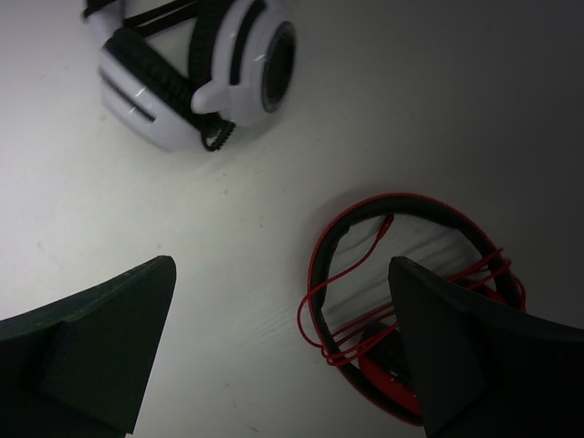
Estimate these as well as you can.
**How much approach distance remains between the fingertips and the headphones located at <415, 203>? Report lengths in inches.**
4.5

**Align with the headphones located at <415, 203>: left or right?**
right

